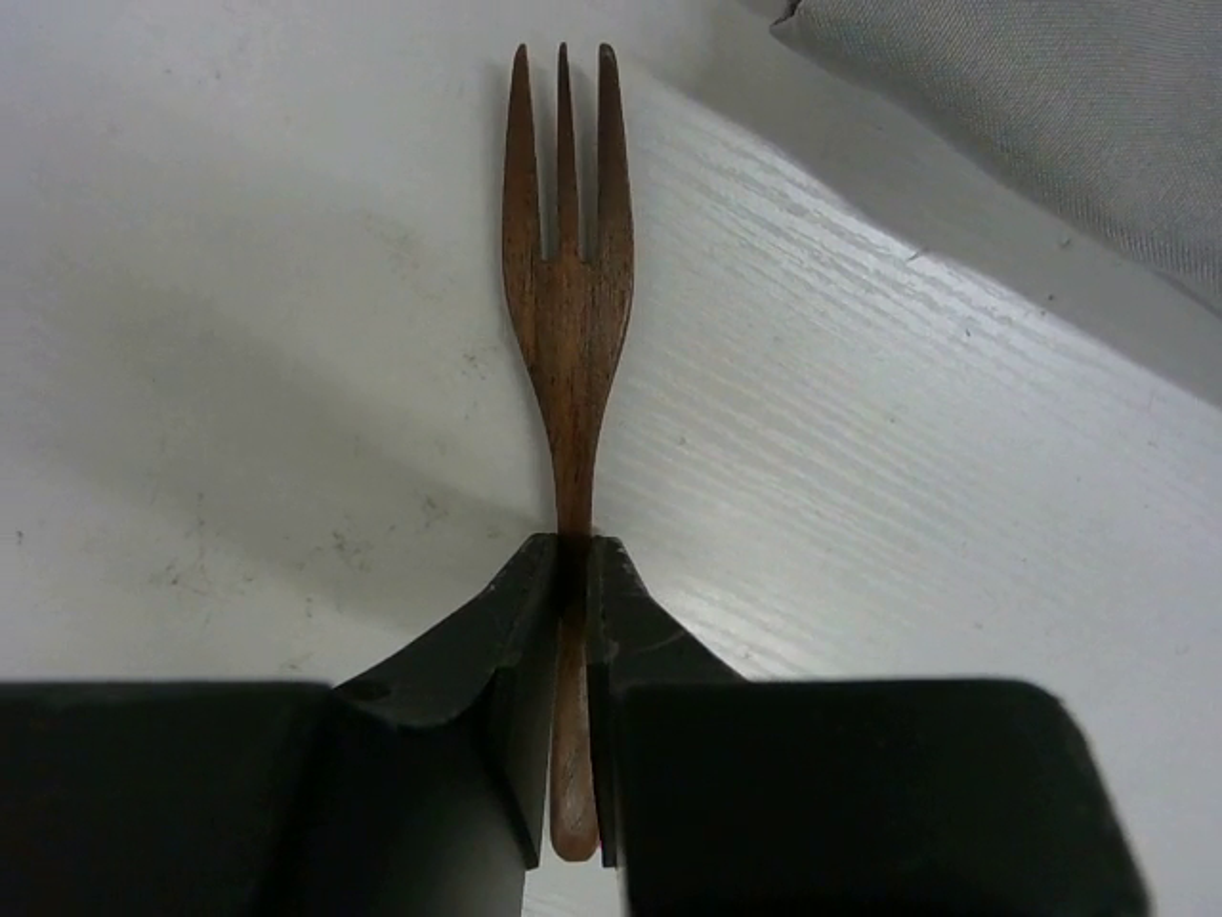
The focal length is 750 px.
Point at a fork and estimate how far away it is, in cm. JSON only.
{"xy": [566, 295], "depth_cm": 13.4}
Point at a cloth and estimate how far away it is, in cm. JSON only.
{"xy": [1083, 100], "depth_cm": 13.9}
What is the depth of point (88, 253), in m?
0.136
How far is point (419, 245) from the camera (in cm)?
14.0
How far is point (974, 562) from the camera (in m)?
0.167
